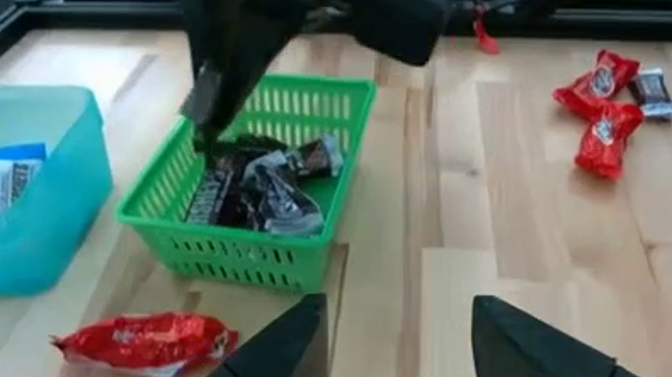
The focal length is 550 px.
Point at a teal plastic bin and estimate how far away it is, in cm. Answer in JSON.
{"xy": [4, 253], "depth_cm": 28.5}
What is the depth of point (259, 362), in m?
0.07
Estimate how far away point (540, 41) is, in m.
0.52
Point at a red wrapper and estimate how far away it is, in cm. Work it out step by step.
Position in the image: (155, 345)
Endpoints: (145, 316), (145, 374)
Apparent size = 374 - 316 = 58 px
Real size ≈ 2.8 cm
Depth = focal length × real size / apparent size = 550 × 2.8 / 58 = 26.6 cm
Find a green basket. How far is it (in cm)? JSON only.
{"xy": [300, 107], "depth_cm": 38.0}
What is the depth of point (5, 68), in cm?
50.3
